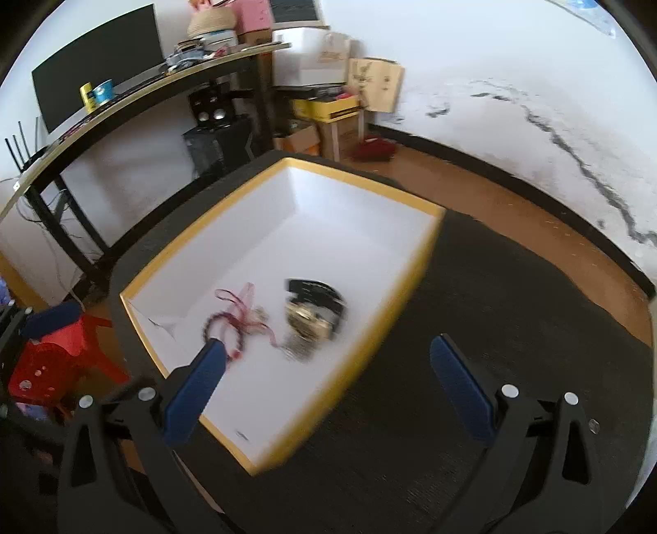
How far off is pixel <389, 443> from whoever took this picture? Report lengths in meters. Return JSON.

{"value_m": 0.208}

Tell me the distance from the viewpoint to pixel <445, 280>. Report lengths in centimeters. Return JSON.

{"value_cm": 32.7}

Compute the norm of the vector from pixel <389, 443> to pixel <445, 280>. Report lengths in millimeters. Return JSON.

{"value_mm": 226}

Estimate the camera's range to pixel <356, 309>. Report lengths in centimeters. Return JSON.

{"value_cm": 30.7}

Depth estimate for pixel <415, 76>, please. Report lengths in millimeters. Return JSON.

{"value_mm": 1094}

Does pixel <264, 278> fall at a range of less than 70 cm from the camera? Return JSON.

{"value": true}

